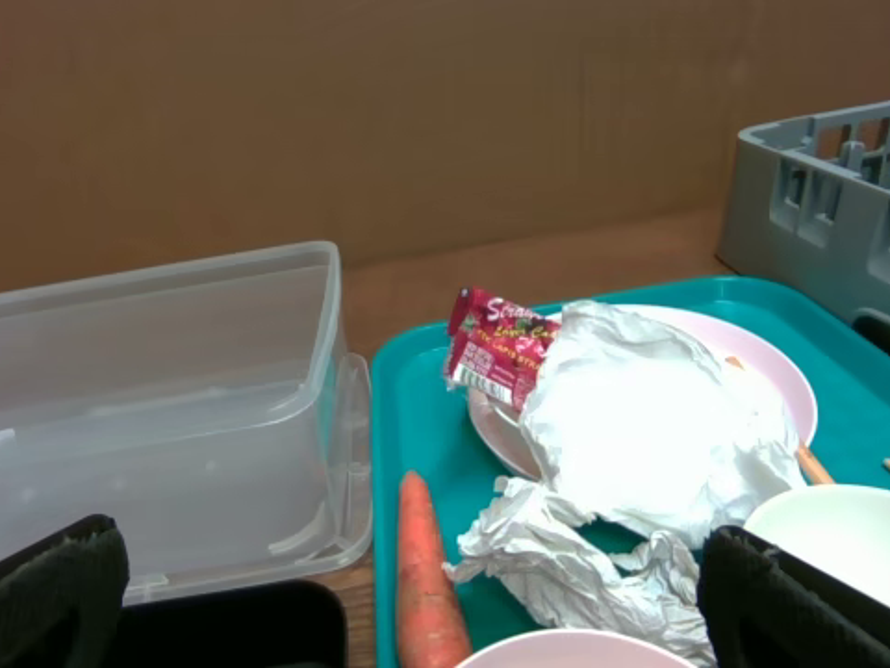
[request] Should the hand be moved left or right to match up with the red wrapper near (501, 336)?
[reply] Right for the red wrapper near (501, 336).
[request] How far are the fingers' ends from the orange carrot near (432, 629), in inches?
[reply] The gap is 6.1 in.
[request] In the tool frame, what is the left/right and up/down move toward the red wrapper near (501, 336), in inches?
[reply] The in-plane displacement from the gripper axis to the red wrapper near (501, 336) amounts to 1.9 in right and 2.9 in down.
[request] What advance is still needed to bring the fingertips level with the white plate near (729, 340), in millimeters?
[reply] About 267 mm.
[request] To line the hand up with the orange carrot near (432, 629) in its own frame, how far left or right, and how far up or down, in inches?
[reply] Move the gripper 0.3 in right and 5.1 in down.
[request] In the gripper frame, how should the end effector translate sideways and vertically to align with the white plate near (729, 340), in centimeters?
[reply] The alignment correction needed for the white plate near (729, 340) in the gripper frame is 19.8 cm right and 9.6 cm down.
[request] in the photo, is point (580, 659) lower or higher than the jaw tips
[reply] Point (580, 659) is lower in the photo.
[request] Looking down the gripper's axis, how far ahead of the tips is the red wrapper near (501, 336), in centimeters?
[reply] Something like 22.7 cm.
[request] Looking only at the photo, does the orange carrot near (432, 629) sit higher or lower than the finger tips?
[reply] The orange carrot near (432, 629) is lower in the photo.
